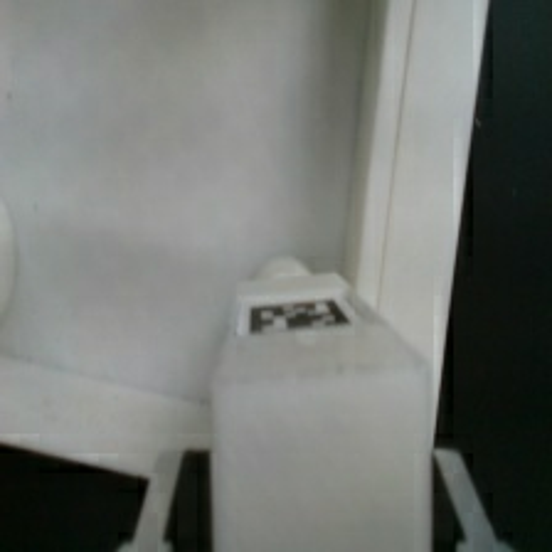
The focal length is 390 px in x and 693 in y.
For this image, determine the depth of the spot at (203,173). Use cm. 14.0 cm
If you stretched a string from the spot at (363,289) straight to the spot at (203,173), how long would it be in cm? 6.2 cm
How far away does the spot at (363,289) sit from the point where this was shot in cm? 11.8 cm
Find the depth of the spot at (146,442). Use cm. 12.1 cm
